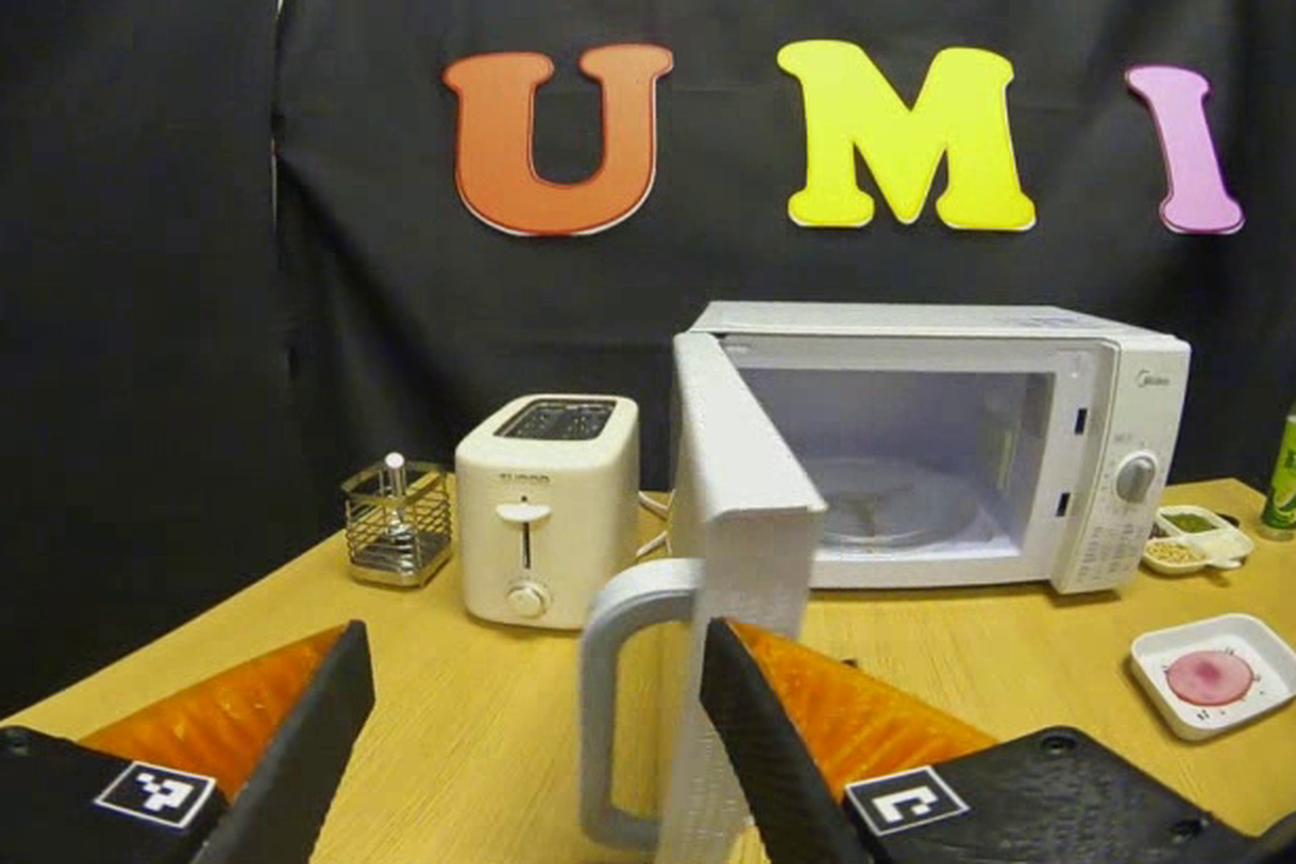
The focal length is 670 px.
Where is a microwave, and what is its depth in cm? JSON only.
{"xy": [968, 418], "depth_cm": 57.2}
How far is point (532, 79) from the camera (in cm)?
84.2
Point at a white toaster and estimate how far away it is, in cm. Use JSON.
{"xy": [546, 456], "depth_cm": 45.2}
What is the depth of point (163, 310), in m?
0.732
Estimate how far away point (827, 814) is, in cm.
6.6
